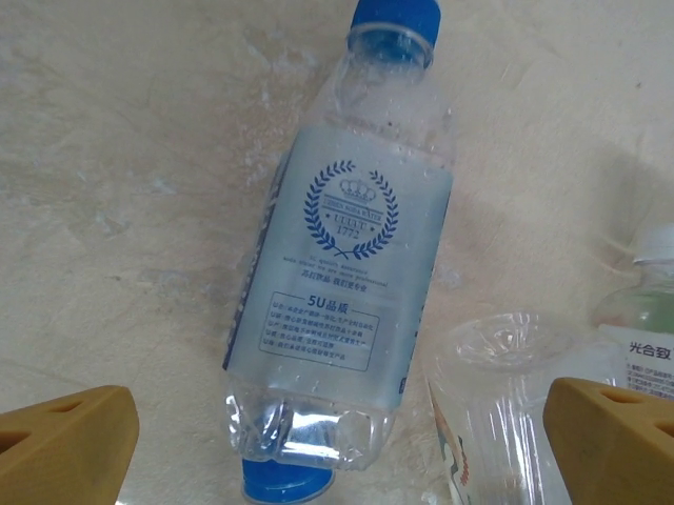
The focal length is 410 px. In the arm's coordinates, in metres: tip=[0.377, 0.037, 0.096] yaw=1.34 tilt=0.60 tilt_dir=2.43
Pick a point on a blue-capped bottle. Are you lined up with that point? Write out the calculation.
Blue-capped bottle: pixel (329, 315)
Where the gripper would land if lowered straight down: (311, 376)
Error right in the image ≈ 0.005 m
Error up in the image ≈ 0.017 m
Image right, in the arm's axes = (cos(yaw), sin(yaw)) = (cos(1.34), sin(1.34)) = (0.229, 0.973)
Image up, in the arm's axes = (-sin(yaw), cos(yaw)) = (-0.973, 0.229)
Move = error right × image right + error up × image up = 0.005 × (0.229, 0.973) + 0.017 × (-0.973, 0.229) = (-0.015, 0.009) m
Target = tip + move = (0.377, 0.037) + (-0.015, 0.009) = (0.362, 0.046) m
Length of the move = √((-0.015)² + 0.009²) = 0.017 m
Lined up (within 0.02 m)? 0.017 < 0.02, so yes
